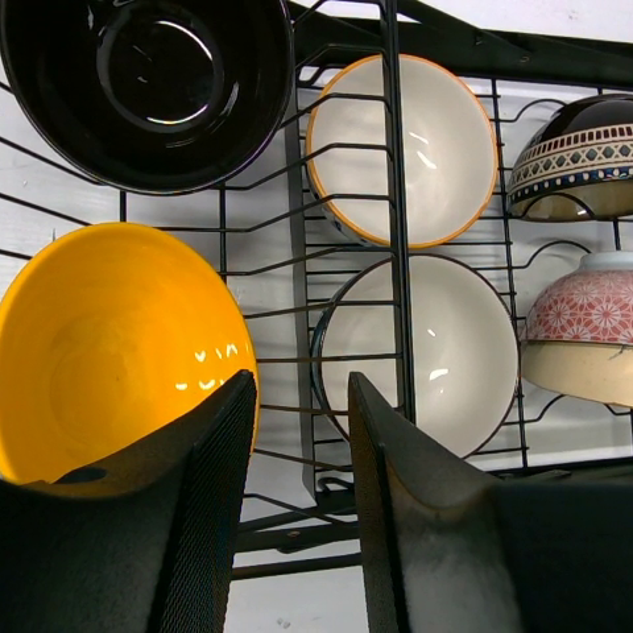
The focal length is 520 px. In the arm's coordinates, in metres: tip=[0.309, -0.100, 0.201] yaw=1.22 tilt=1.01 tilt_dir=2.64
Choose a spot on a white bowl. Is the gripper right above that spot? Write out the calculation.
White bowl: at (449, 135)
Where the gripper would land: (243, 377)
Error right in the image: about 0.114 m
Error up in the image: about 0.146 m
Image right, in the arm's axes = (cos(yaw), sin(yaw)) = (cos(1.22), sin(1.22)) = (0.344, 0.939)
Image up, in the arm's axes = (-sin(yaw), cos(yaw)) = (-0.939, 0.344)
Move = error right * image right + error up * image up = 0.114 * (0.344, 0.939) + 0.146 * (-0.939, 0.344) = (-0.098, 0.157) m
Target = tip + move = (0.309, -0.100) + (-0.098, 0.157) = (0.211, 0.057) m
Length of the move = sqrt((-0.098)^2 + 0.157^2) = 0.185 m
Lined up (within 0.02 m)? 0.185 >= 0.02, so no
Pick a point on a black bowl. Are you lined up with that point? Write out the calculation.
Black bowl: at (158, 95)
Where the gripper would land: (243, 377)
Error right in the image: about -0.052 m
Error up in the image: about 0.136 m
Image right, in the arm's axes = (cos(yaw), sin(yaw)) = (cos(1.22), sin(1.22)) = (0.344, 0.939)
Image up, in the arm's axes = (-sin(yaw), cos(yaw)) = (-0.939, 0.344)
Move = error right * image right + error up * image up = -0.052 * (0.344, 0.939) + 0.136 * (-0.939, 0.344) = (-0.146, -0.002) m
Target = tip + move = (0.309, -0.100) + (-0.146, -0.002) = (0.163, -0.102) m
Length of the move = sqrt((-0.146)^2 + (-0.002)^2) = 0.146 m
Lined up (within 0.02 m)? 0.146 >= 0.02, so no
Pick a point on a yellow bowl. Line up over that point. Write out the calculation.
Yellow bowl: at (118, 330)
Where the gripper would land: (243, 377)
Error right in the image: about -0.063 m
Error up in the image: about 0.020 m
Image right, in the arm's axes = (cos(yaw), sin(yaw)) = (cos(1.22), sin(1.22)) = (0.344, 0.939)
Image up, in the arm's axes = (-sin(yaw), cos(yaw)) = (-0.939, 0.344)
Move = error right * image right + error up * image up = -0.063 * (0.344, 0.939) + 0.020 * (-0.939, 0.344) = (-0.040, -0.052) m
Target = tip + move = (0.309, -0.100) + (-0.040, -0.052) = (0.269, -0.152) m
Length of the move = sqrt((-0.040)^2 + (-0.052)^2) = 0.066 m
Lined up to begin with (within 0.02 m)? 0.066 >= 0.02, so no
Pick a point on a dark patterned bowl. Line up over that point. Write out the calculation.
Dark patterned bowl: at (613, 157)
Where the gripper would land: (243, 377)
Error right in the image: about 0.188 m
Error up in the image: about 0.121 m
Image right, in the arm's axes = (cos(yaw), sin(yaw)) = (cos(1.22), sin(1.22)) = (0.344, 0.939)
Image up, in the arm's axes = (-sin(yaw), cos(yaw)) = (-0.939, 0.344)
Move = error right * image right + error up * image up = 0.188 * (0.344, 0.939) + 0.121 * (-0.939, 0.344) = (-0.049, 0.218) m
Target = tip + move = (0.309, -0.100) + (-0.049, 0.218) = (0.260, 0.118) m
Length of the move = sqrt((-0.049)^2 + 0.218^2) = 0.223 m
Lined up to begin with (within 0.02 m)? 0.223 >= 0.02, so no
